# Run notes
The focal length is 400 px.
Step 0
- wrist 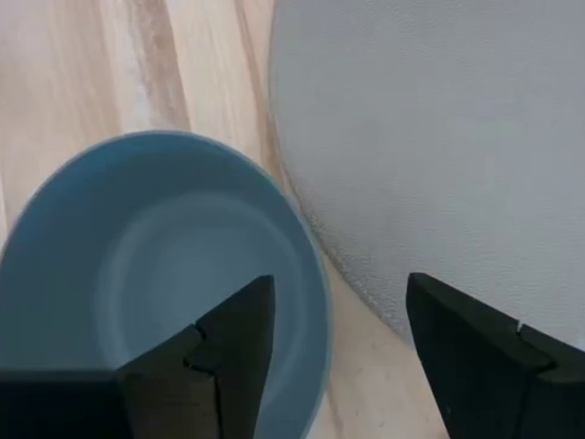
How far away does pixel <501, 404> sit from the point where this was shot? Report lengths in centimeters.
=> 6 cm.
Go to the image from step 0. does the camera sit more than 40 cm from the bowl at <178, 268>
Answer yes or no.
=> No.
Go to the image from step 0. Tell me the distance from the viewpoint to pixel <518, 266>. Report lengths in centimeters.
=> 18 cm.
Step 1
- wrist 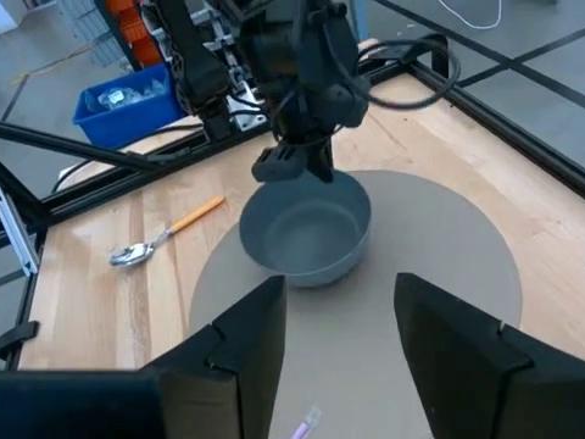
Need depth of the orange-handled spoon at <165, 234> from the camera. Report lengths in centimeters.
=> 62 cm.
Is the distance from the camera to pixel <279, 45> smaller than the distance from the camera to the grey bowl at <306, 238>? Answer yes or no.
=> Yes.
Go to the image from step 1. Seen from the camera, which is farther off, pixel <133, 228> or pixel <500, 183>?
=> Pixel <133, 228>.
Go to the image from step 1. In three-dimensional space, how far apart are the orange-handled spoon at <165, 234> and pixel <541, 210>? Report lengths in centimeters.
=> 52 cm.
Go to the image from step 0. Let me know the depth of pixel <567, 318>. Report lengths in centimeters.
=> 17 cm.
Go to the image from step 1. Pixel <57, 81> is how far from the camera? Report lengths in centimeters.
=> 398 cm.
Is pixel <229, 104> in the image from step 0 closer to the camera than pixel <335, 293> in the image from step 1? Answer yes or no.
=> Yes.
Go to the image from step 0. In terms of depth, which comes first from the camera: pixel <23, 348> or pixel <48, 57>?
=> Pixel <23, 348>.
